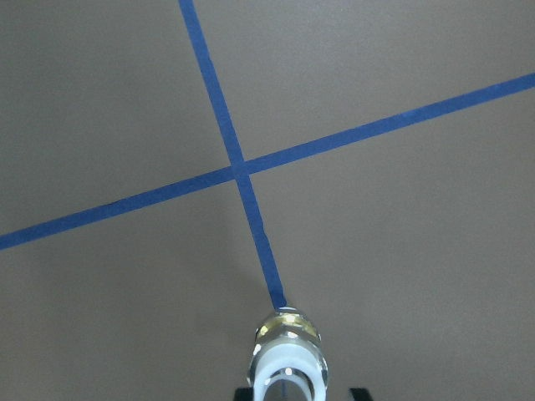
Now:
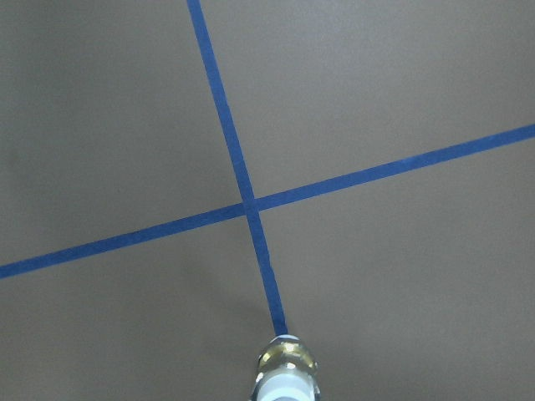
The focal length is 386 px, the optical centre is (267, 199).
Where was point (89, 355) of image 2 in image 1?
[66, 341]
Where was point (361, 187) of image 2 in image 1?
[360, 144]
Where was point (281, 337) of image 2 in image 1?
[279, 309]
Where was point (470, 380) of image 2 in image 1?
[484, 347]
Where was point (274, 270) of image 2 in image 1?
[269, 238]
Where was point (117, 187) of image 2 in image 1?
[92, 154]
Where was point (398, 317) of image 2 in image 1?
[405, 283]
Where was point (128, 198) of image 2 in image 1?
[104, 166]
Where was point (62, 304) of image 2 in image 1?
[34, 286]
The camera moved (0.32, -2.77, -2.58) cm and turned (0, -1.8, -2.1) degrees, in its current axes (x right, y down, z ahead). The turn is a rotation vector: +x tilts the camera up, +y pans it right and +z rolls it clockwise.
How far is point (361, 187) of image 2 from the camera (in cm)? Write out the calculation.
Same point in image 1: (360, 144)
Lens distortion: small
With the camera's turn undone = (360, 144) rotated by (0, 1.8, 2.1) degrees = (375, 147)
Shift in y = 147 - 187 = -40 px
Pixels from centre = 147 - 199 = -52 px
Depth = (focal length × move down - pixels from centre × move ahead) / shift = (386 × (-2.77) - (-52) × (-2.58)) / (-40) = (-1069.22 - 134.16) / (-40) = -1203.38 / (-40) = 30.1 cm
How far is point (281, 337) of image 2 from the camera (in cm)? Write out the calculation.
Same point in image 1: (279, 309)
Lens distortion: small
With the camera's turn undone = (279, 309) rotated by (0, 1.8, 2.1) degrees = (287, 310)
Shift in y = 310 - 337 = -27 px
Pixels from centre = 310 - 199 = 111 px
Depth = (focal length × move down - pixels from centre × move ahead) / shift = (386 × (-2.77) - 111 × (-2.58)) / (-27) = (-1069.22 - (-286.38)) / (-27) = -782.84 / (-27) = 29.0 cm
